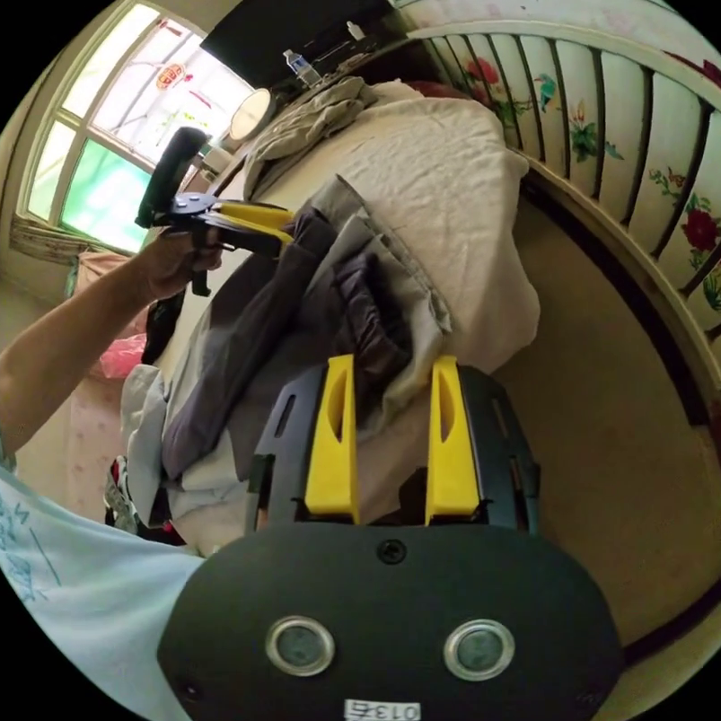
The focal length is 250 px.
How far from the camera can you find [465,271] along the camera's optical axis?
0.176 meters

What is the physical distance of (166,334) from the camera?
0.664 metres

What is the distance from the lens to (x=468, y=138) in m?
0.210

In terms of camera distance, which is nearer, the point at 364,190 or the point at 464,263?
the point at 464,263

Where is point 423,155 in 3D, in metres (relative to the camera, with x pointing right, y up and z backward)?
(0.071, 0.255, -0.243)

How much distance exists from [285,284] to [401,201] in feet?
0.507

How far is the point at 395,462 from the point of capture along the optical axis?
182 millimetres

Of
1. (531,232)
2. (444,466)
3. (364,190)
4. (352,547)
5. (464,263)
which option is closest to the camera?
(352,547)

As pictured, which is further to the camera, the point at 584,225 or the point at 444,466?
the point at 584,225

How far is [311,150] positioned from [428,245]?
489 millimetres

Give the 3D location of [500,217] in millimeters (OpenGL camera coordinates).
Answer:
(116, 122, -169)

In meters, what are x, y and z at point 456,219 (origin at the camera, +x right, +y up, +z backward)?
(0.084, 0.127, -0.193)

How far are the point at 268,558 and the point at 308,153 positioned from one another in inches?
26.42

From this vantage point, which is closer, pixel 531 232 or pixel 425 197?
pixel 425 197

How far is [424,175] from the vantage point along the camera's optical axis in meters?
0.231

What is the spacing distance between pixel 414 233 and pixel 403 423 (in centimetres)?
17.2

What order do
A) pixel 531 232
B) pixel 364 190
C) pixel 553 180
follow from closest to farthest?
pixel 364 190
pixel 553 180
pixel 531 232

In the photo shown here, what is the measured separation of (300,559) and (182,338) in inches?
27.82

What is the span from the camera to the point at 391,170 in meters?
0.267

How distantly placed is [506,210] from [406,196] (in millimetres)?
113

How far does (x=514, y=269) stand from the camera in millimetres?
195

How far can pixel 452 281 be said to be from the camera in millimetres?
180

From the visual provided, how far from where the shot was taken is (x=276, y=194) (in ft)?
1.529
